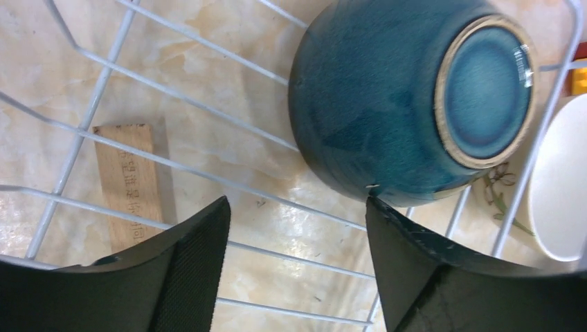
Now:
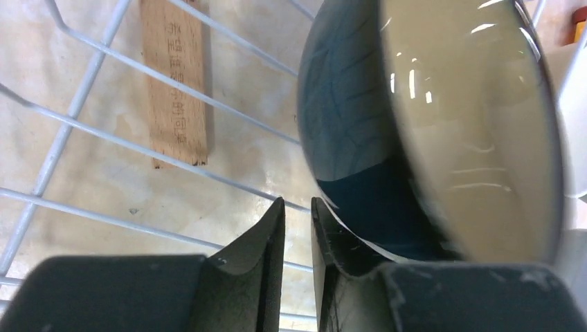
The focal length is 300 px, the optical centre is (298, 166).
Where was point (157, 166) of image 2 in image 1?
hidden
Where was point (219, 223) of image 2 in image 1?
hidden
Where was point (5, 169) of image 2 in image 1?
out of view
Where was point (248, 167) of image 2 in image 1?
hidden
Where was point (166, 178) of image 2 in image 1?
hidden
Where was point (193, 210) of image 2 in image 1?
hidden
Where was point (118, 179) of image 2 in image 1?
hidden
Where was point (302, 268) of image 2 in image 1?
out of view
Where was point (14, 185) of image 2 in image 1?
out of view
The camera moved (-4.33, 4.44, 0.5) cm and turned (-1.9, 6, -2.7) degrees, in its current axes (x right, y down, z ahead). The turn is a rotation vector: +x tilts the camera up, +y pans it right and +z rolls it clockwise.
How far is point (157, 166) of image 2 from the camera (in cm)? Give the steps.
Match in image 1: hidden, so can't triangulate
Depth ~ 14.6 cm
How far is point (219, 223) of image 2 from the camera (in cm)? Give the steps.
Match in image 1: hidden, so can't triangulate
Depth ~ 16.8 cm
